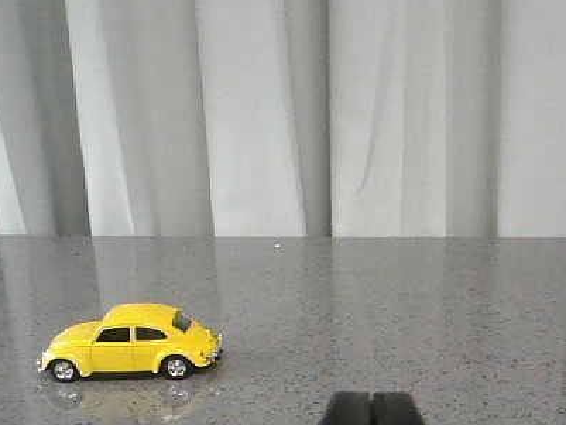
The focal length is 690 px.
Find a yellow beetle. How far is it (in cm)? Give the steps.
Pixel: (141, 336)
Opposite edges: (51, 343), (220, 340)
Apparent size = √((220 - 51)² + (343 - 340)²) = 169 px
Real size ≈ 10.4 cm
Distance from the camera = focal length × real size / apparent size = 690 × 10.4 / 169 = 42.5 cm
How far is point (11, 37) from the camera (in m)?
0.70
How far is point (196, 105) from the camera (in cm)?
74.1
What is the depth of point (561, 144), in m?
0.73
